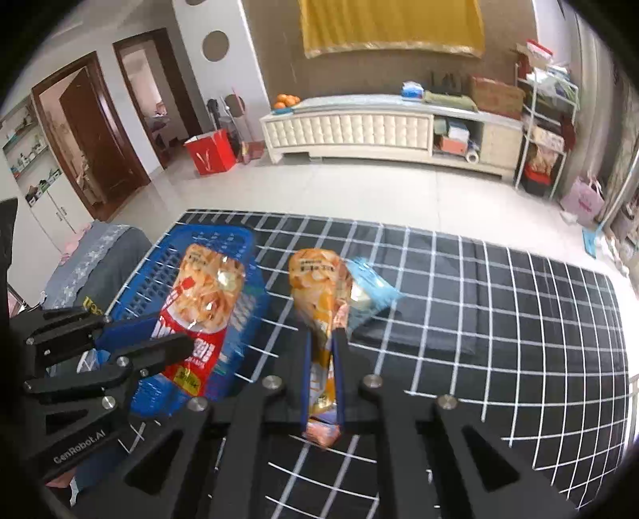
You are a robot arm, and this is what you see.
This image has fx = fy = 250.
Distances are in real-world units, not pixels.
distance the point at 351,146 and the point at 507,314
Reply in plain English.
The real-world distance between the point at 351,146 and the point at 507,314 is approximately 145.2 cm.
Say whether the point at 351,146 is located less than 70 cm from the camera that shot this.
No
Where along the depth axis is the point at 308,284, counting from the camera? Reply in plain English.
The image puts the point at 308,284 at a depth of 12.1 cm.
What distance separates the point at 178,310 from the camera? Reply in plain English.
The z-distance from the camera to the point at 178,310 is 13.0 cm.
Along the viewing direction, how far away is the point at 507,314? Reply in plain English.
Along the camera's viewing axis, the point at 507,314 is 29.0 cm out.
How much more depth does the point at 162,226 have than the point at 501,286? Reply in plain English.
The camera's distance to the point at 162,226 is greater than its distance to the point at 501,286 by 123.1 cm.
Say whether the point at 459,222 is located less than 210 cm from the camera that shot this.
Yes
